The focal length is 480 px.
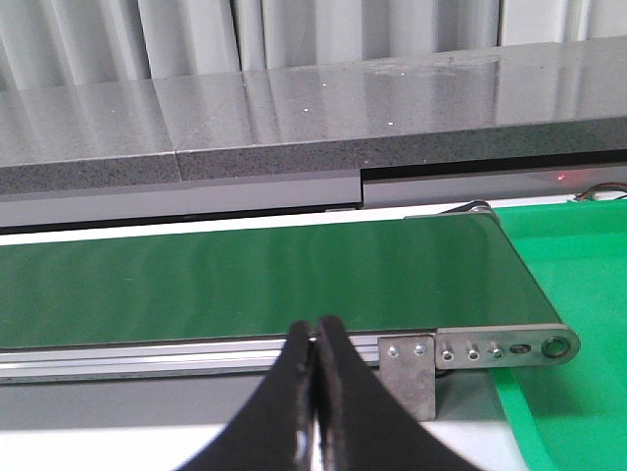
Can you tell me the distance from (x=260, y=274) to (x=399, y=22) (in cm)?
94.5

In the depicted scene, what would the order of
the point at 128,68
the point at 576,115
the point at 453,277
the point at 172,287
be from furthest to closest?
1. the point at 128,68
2. the point at 576,115
3. the point at 172,287
4. the point at 453,277

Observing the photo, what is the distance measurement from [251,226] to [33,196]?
0.29m

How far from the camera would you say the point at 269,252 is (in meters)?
0.40

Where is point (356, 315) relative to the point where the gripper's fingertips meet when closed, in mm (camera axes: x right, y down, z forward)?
(27, 27, 197)

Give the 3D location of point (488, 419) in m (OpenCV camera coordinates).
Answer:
(0.116, 0.127, 0.318)

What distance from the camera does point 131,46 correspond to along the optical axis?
114.8 cm

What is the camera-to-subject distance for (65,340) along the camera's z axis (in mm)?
322

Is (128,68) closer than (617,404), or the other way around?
(617,404)

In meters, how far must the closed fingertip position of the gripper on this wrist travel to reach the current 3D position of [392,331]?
0.19

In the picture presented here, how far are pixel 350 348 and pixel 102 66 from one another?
1.29 metres

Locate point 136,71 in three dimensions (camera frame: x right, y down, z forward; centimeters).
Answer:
(-41.9, -36.8, 117.2)

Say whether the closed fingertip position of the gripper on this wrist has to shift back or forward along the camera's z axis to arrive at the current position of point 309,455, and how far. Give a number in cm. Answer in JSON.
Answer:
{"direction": "back", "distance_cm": 5.2}

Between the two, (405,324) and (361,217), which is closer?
(405,324)

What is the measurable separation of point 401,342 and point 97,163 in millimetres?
464

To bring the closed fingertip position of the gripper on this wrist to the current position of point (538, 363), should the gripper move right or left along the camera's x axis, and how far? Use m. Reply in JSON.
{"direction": "right", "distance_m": 0.133}

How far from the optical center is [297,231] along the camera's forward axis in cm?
42.6

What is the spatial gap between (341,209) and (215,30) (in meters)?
0.69

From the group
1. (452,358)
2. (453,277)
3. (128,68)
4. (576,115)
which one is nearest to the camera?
(452,358)

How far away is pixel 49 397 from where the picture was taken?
0.38 meters

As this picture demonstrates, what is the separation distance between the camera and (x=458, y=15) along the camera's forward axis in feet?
3.71

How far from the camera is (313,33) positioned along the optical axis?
115.4 cm

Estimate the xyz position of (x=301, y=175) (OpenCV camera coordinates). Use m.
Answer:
(-0.012, -0.061, 0.606)

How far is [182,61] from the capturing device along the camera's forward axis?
1184 mm

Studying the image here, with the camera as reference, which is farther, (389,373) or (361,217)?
(361,217)

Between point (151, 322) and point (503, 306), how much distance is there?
231 millimetres

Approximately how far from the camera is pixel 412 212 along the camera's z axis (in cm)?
60.4
